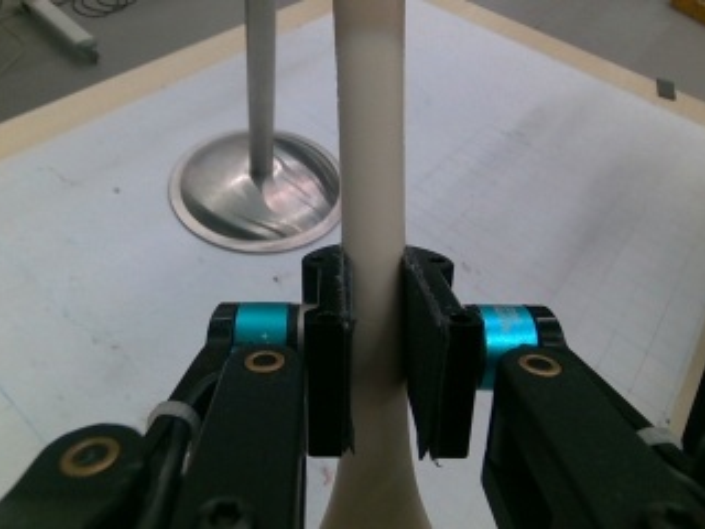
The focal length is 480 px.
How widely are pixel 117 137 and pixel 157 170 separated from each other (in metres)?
0.06

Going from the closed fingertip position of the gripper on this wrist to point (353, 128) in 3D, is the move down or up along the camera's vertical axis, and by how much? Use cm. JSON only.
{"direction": "up", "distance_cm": 3.4}

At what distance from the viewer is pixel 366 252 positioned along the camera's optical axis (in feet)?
0.31

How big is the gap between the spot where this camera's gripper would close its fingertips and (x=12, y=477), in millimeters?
245

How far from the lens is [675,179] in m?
0.49

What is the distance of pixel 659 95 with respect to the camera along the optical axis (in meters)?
0.62

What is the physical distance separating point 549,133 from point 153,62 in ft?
1.40

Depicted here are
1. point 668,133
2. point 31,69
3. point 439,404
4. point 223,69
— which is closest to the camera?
point 439,404

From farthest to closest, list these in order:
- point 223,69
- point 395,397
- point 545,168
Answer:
point 223,69, point 545,168, point 395,397

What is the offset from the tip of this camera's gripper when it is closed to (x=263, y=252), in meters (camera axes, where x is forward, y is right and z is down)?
(0.242, -0.070, -0.017)

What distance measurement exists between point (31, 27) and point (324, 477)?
202.5 centimetres

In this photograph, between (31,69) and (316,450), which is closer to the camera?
(316,450)

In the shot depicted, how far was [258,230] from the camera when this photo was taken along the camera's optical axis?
0.36 m

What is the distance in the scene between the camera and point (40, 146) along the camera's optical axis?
1.290ft

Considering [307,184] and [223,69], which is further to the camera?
[223,69]

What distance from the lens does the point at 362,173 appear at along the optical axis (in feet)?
0.30

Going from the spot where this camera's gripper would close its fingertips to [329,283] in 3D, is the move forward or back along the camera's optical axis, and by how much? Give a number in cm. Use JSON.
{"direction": "back", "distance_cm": 2.7}

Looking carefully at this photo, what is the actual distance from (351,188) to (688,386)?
35.3cm

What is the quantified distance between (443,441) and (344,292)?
3.0 centimetres

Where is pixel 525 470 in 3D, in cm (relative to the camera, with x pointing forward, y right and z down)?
(7.0, 2.5, 3.0)

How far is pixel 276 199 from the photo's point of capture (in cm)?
38.5

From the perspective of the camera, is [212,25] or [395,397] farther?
[212,25]

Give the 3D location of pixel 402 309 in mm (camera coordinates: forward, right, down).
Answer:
(100, 10, 9)

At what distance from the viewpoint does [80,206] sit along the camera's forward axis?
0.36 m

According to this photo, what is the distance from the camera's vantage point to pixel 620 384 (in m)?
0.33

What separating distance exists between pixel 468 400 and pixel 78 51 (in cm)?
192.4

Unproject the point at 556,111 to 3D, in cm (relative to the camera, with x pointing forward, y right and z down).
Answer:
(53.8, 22.4, -16.9)
